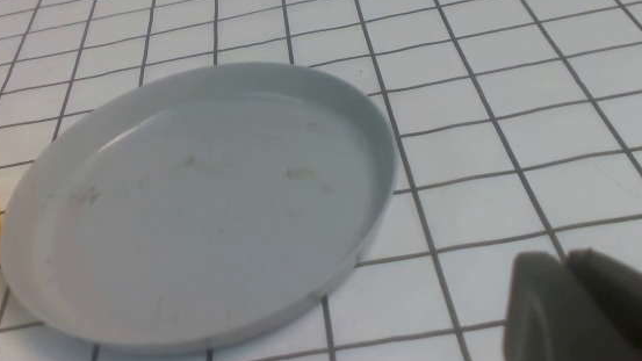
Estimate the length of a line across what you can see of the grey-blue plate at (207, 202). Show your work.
Real span ≈ 18.6 cm
Edge pixels: (3, 275), (395, 145)
Apparent span = √((395 - 3)² + (275 - 145)²) = 413 px
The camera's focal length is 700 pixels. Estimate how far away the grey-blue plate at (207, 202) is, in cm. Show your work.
Distance = focal length × real span / apparent span = 700 × 18.6 / 413 = 31.5 cm
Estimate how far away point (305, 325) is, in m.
0.282
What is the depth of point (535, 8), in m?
0.428
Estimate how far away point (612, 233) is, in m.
0.288
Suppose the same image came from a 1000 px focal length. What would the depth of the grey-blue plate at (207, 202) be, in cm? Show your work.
Distance = focal length × real span / apparent span = 1000 × 18.6 / 413 = 45.0 cm
